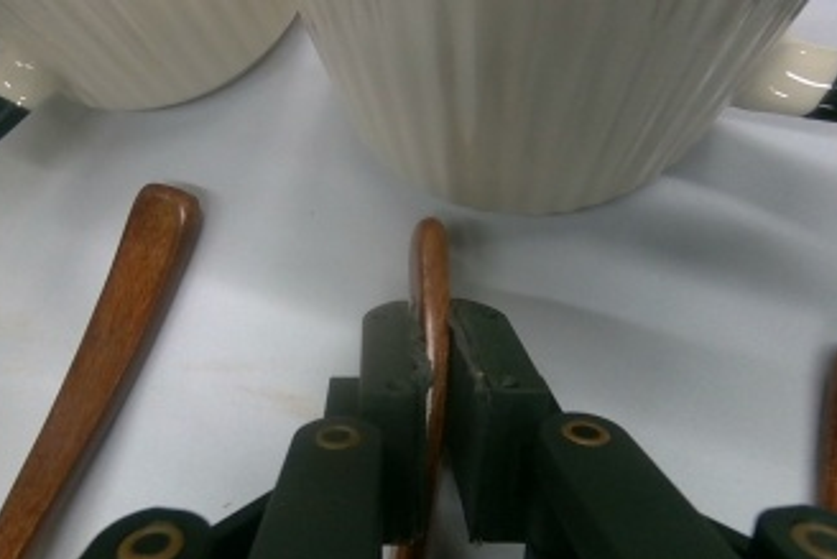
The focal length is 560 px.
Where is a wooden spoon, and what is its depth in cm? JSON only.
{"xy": [164, 218], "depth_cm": 12.3}
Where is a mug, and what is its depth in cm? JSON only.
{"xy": [529, 103], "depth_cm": 7.4}
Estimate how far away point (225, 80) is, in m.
0.13
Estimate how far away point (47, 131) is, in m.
0.14
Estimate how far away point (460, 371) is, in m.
0.08
